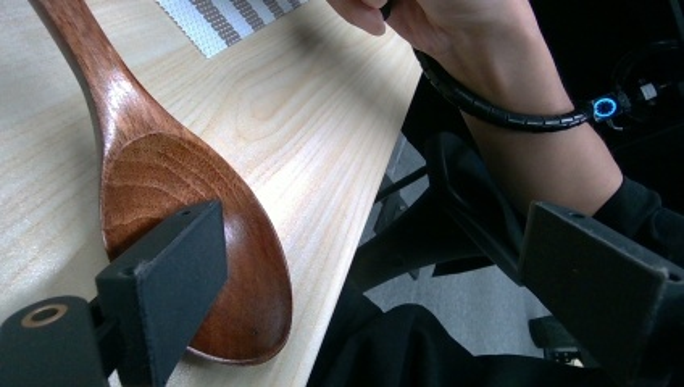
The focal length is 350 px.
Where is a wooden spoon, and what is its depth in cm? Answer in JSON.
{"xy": [165, 173], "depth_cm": 8.0}
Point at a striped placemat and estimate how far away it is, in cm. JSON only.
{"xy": [216, 21], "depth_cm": 14.1}
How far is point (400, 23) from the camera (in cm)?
19.0
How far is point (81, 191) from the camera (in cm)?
8.5
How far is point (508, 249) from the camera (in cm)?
34.0
